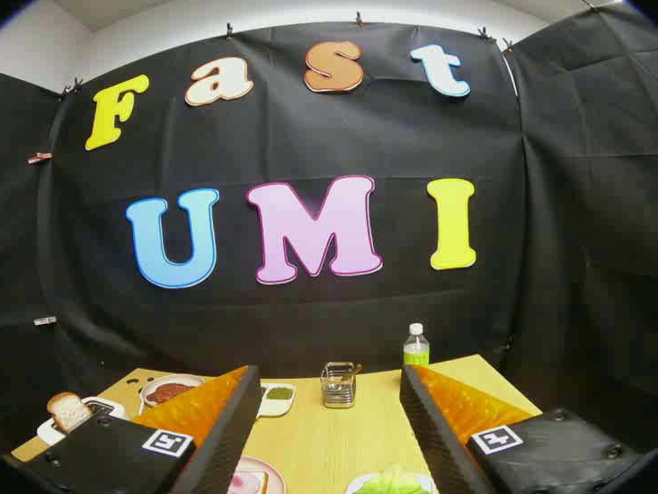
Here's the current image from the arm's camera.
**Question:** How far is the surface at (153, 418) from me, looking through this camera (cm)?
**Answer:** Around 8 cm

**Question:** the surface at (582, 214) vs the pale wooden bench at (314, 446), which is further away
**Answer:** The surface at (582, 214)

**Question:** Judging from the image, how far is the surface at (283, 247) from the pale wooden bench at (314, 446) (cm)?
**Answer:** Around 61 cm

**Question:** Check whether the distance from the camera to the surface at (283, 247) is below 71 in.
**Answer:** Yep

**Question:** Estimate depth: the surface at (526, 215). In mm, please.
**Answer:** Around 901 mm

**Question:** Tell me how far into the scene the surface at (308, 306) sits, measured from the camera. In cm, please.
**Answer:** Around 85 cm

